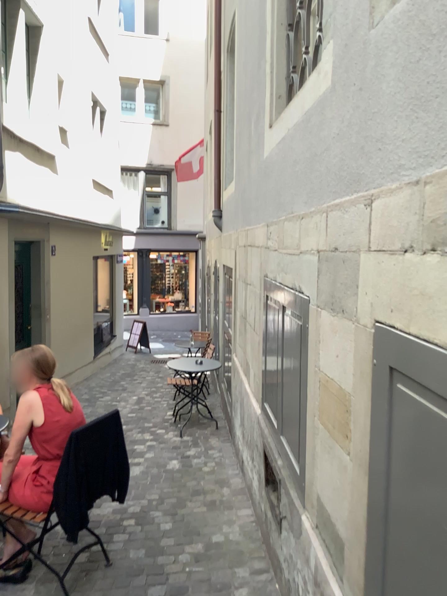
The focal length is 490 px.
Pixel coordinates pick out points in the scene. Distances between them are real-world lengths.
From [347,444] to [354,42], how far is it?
1.19 meters

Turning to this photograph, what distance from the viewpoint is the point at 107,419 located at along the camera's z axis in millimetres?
2605

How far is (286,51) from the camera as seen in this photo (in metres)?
2.80

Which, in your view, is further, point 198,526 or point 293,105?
point 198,526

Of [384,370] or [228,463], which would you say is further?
[228,463]

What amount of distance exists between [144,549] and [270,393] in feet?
3.85

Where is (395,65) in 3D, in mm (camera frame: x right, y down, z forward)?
(404, -545, 1165)

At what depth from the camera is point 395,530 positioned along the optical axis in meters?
1.15

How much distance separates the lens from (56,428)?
2.48m

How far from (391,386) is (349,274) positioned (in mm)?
414

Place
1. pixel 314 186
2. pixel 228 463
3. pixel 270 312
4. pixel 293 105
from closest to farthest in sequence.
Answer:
pixel 314 186 < pixel 293 105 < pixel 270 312 < pixel 228 463

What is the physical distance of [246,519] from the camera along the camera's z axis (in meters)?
3.18

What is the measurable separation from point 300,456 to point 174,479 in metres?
2.17

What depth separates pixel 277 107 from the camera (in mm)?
2834

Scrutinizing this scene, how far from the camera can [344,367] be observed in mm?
1516

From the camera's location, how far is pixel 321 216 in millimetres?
1788

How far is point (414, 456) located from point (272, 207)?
1951 mm

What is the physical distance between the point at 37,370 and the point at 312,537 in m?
1.58

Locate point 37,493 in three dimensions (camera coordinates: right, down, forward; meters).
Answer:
(-0.95, 1.00, 2.50)

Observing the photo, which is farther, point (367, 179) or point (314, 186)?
point (314, 186)

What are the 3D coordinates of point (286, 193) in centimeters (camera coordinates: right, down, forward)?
(30, -51, 243)

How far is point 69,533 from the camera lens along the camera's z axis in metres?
2.39

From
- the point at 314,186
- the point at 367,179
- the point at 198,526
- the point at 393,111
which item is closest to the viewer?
the point at 393,111
